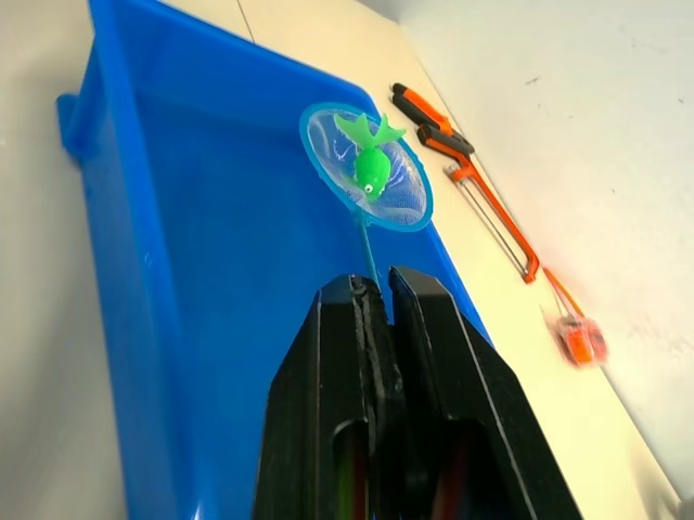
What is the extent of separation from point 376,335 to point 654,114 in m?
0.577

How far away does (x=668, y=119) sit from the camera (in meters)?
0.482

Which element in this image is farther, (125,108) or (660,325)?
(660,325)

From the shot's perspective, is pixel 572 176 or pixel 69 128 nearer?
pixel 69 128

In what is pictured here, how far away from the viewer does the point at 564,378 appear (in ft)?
1.529

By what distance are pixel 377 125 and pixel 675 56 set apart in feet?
1.462

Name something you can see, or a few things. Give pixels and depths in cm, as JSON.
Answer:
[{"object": "green toy fish", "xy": [371, 167], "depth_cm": 20.1}]

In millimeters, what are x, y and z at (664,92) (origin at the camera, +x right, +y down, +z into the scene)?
(362, -189, 479)

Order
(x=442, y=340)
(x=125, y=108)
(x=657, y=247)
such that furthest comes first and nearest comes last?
(x=657, y=247), (x=125, y=108), (x=442, y=340)

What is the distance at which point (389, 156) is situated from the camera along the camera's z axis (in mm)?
214

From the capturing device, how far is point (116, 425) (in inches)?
6.72

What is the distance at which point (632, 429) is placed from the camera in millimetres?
511

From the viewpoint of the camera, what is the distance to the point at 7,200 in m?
0.186

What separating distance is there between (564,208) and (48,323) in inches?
22.53

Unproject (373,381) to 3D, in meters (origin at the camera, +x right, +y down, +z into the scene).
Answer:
(0.004, 0.018, 0.062)

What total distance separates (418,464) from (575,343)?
50.9 centimetres

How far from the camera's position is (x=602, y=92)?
1.705 feet

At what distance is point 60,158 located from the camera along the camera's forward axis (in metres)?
0.210
